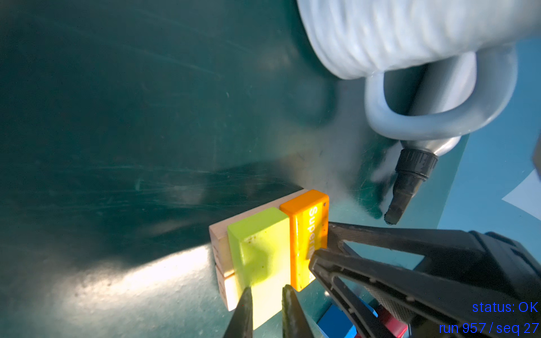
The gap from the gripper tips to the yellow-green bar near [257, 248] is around two centimetres.
